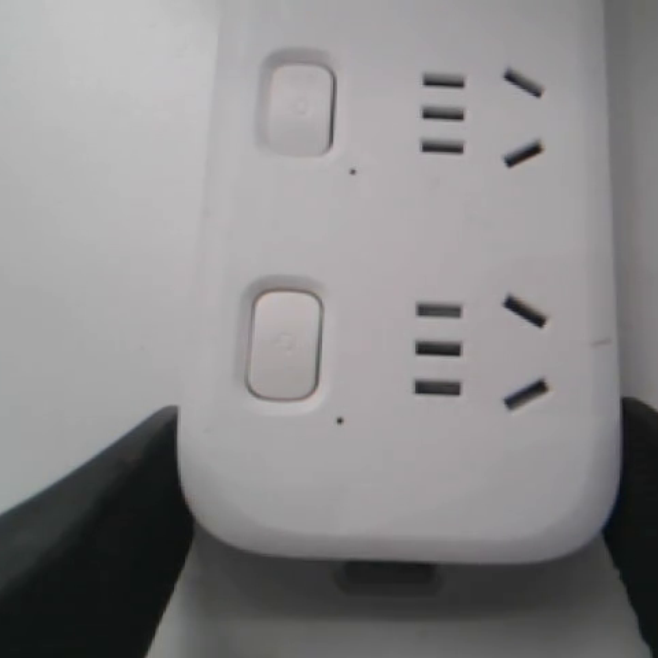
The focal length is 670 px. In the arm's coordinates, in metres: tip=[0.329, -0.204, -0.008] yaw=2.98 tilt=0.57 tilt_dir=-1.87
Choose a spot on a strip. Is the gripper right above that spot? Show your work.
Strip: at (407, 273)
Spot straight below the gripper: (400, 478)
Offset right in the image ≈ 0.000 m
Offset up in the image ≈ 0.032 m
Image right, in the arm's axes = (cos(yaw), sin(yaw)) = (cos(2.98), sin(2.98)) = (-0.987, 0.161)
Image up, in the arm's axes = (-sin(yaw), cos(yaw)) = (-0.161, -0.987)
Move = offset right × image right + offset up × image up = 0.000 × (-0.987, 0.161) + 0.032 × (-0.161, -0.987) = (-0.005, -0.032) m
New position = tip + move = (0.329, -0.204) + (-0.005, -0.032) = (0.324, -0.236) m
Length of the move = √((-0.005)² + (-0.032)²) = 0.032 m
Lined up (within 0.02 m)? 0.032 ≥ 0.02, so no
